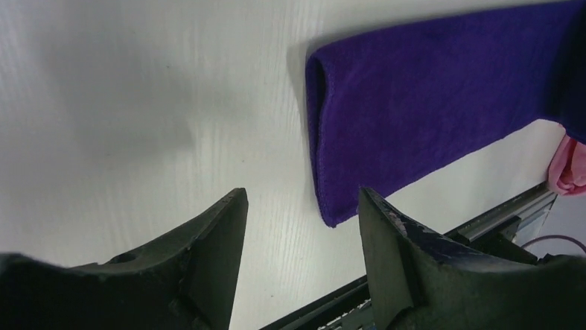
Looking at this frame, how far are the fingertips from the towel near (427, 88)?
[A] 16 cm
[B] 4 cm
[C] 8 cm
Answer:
[A] 16 cm
